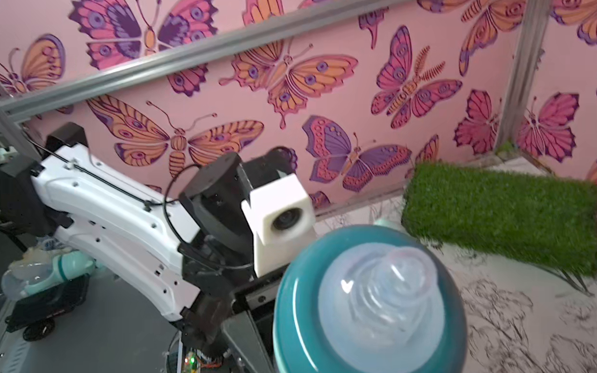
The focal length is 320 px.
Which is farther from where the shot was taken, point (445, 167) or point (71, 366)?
point (445, 167)

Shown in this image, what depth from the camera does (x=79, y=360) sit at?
0.62 meters

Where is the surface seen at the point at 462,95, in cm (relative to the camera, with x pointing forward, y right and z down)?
(76.8, 38.0, -19.4)

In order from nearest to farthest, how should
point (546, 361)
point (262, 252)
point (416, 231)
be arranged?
1. point (262, 252)
2. point (546, 361)
3. point (416, 231)

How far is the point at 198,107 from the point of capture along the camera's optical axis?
2.180 feet

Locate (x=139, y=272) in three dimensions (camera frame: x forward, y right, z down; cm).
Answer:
(43.5, -21.6, 11.1)

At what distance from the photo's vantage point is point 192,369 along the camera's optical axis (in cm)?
55.3

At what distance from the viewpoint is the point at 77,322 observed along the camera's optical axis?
0.68 metres

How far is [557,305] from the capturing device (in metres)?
0.51

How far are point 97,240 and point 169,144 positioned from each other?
0.32 m

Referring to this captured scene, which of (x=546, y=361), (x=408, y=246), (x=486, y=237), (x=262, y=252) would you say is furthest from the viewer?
(x=486, y=237)

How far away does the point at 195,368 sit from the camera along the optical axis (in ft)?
1.81

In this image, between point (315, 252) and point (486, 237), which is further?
point (486, 237)

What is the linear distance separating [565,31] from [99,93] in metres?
0.88

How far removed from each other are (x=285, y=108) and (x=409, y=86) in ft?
0.91

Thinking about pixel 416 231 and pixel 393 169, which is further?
pixel 393 169

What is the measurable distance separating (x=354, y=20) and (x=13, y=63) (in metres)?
0.60

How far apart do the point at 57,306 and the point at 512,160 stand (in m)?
1.09

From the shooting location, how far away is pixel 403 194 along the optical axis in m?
0.79

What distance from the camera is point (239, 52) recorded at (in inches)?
23.56

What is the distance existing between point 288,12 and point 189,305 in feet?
1.61

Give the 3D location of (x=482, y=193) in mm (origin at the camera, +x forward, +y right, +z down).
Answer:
(671, 381, 15)

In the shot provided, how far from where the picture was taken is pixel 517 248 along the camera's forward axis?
56.4cm
